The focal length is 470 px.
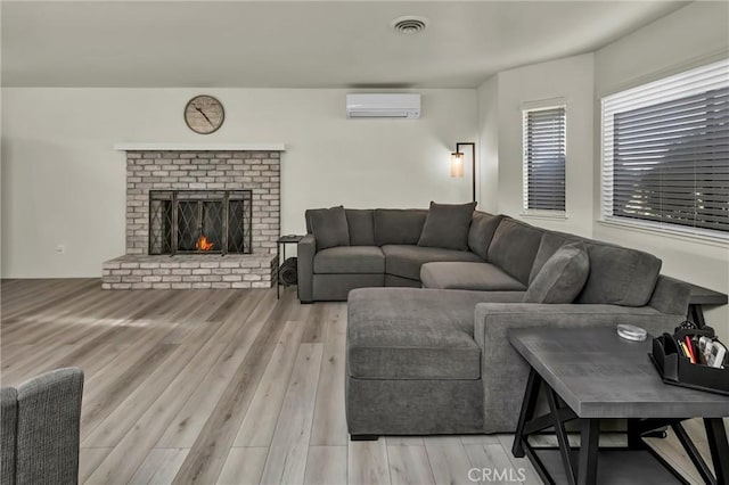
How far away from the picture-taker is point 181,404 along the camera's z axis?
248 centimetres

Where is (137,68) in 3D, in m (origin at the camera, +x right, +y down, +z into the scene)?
(-2.35, -1.80, 4.82)

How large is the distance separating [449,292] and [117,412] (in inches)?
78.9

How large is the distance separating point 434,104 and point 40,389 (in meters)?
5.54

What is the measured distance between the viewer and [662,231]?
11.1 feet

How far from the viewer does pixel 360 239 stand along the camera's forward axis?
5453 mm

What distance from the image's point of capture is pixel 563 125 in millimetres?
4586

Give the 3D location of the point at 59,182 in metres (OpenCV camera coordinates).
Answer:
(-3.80, -0.75, 5.81)

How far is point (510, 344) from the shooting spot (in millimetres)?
2059

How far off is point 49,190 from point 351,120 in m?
3.87

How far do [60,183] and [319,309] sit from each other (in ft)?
12.6

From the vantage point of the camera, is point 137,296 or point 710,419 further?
point 137,296

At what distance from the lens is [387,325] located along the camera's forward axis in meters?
2.27

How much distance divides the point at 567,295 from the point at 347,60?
3.22m

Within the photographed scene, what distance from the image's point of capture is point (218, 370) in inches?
116

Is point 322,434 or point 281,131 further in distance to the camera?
point 281,131

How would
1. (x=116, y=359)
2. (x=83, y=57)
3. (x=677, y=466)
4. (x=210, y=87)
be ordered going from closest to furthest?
(x=677, y=466), (x=116, y=359), (x=83, y=57), (x=210, y=87)

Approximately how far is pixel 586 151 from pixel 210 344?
12.3ft

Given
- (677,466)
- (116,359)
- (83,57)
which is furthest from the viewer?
(83,57)

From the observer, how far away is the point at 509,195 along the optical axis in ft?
16.8

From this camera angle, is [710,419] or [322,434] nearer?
[710,419]

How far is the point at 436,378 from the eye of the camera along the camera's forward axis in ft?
6.88

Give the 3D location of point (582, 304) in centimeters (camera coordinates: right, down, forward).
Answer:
(107, 31, 229)
